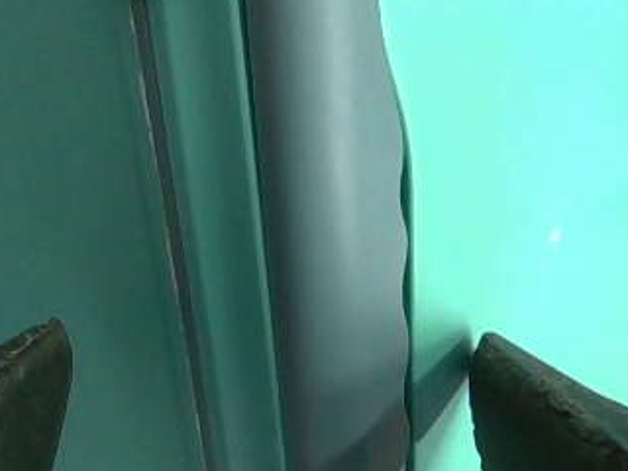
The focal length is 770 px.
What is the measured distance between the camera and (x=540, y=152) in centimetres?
14.6

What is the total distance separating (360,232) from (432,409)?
46 mm

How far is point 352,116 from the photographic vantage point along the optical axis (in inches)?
4.04

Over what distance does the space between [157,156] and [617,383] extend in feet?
0.52

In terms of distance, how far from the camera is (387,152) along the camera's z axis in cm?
11.0

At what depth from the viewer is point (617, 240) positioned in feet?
0.62

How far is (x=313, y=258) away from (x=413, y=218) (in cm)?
2.0

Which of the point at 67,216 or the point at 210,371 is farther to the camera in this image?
the point at 67,216

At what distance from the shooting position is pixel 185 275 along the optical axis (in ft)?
0.40

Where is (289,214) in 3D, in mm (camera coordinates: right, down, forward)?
(-3, -3, 105)

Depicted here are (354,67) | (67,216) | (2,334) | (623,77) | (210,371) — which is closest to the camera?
(354,67)

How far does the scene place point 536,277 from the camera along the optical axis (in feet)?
0.52

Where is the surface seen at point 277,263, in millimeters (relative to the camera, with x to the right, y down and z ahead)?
(-5, 4, 109)

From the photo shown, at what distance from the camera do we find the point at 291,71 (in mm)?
98

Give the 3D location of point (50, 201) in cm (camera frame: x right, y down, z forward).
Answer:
(-5.2, -0.7, 14.9)

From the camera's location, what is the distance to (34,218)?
15.8 centimetres

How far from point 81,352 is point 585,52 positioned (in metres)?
0.12

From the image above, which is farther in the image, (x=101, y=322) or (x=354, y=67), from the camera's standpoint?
(x=101, y=322)

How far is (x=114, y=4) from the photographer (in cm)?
11.1

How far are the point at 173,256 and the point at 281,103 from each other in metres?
0.04

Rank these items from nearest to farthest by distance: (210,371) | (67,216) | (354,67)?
1. (354,67)
2. (210,371)
3. (67,216)

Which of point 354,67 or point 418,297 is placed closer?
point 354,67

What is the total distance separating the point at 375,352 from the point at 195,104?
47 millimetres
